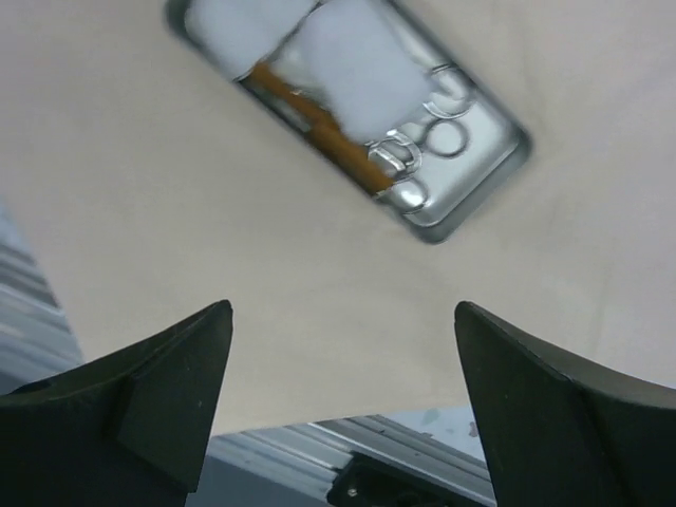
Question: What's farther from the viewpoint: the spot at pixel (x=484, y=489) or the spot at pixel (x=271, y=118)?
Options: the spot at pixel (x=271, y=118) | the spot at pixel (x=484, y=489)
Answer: the spot at pixel (x=484, y=489)

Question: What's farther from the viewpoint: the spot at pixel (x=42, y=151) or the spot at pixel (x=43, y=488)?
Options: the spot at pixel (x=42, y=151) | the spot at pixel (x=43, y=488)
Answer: the spot at pixel (x=42, y=151)

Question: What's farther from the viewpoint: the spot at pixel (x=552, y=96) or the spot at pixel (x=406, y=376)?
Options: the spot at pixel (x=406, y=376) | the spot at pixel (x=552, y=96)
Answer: the spot at pixel (x=406, y=376)

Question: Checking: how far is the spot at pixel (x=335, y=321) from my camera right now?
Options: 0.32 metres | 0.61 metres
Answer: 0.32 metres

